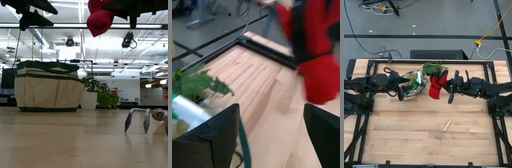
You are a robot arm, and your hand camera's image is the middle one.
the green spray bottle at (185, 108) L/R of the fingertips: left
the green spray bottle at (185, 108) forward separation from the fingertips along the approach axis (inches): 3.7
